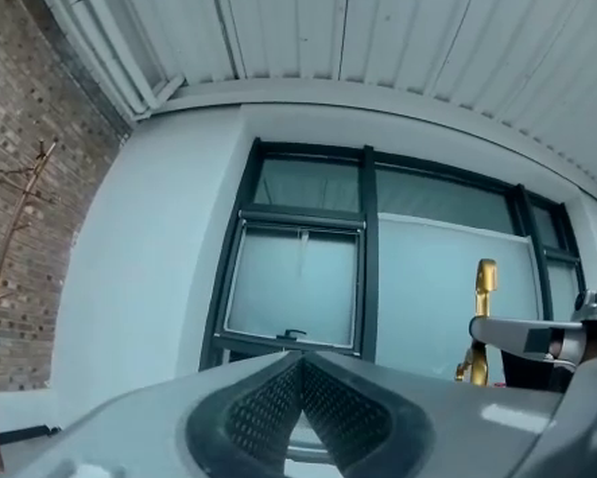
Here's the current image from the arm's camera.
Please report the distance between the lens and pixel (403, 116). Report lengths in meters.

1.28 m

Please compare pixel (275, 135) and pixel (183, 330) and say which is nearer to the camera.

Pixel (183, 330)

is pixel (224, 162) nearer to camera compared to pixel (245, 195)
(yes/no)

Yes

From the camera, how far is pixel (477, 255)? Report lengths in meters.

1.24 m

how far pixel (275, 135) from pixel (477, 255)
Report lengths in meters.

1.82 m

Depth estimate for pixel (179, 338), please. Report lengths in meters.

0.77 m

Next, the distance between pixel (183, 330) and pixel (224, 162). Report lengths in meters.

0.96 m

